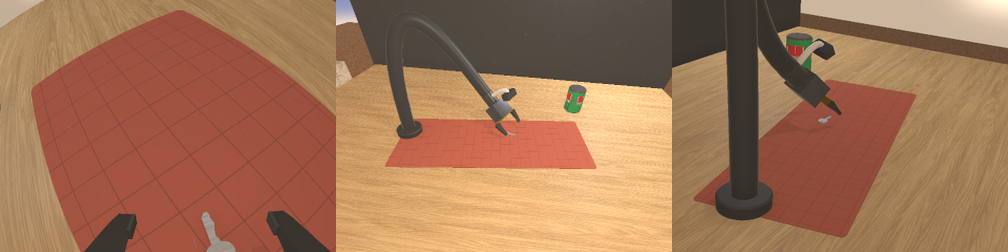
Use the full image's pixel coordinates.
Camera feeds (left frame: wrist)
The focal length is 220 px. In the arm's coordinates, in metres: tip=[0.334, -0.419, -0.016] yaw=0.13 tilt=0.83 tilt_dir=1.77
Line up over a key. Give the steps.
Key: at (218, 248)
Going straight down, the gripper lands at: (203, 226)
Offset right in the image ≈ 0.010 m
Offset up in the image ≈ -0.016 m
Image right, in the arm's axes = (cos(yaw), sin(yaw)) = (cos(0.13), sin(0.13)) = (0.992, 0.130)
Image up, in the arm's axes = (-sin(yaw), cos(yaw)) = (-0.130, 0.992)
Move = offset right · image right + offset up · image up = 0.010 · (0.992, 0.130) + (-0.016) · (-0.130, 0.992) = (0.012, -0.015) m
Goal = tip + move = (0.334, -0.419) + (0.012, -0.015) = (0.346, -0.434) m
Length of the move = √(0.012² + (-0.015)²) = 0.019 m
Lined up before moving (within 0.02 m)? 0.019 < 0.02, so yes
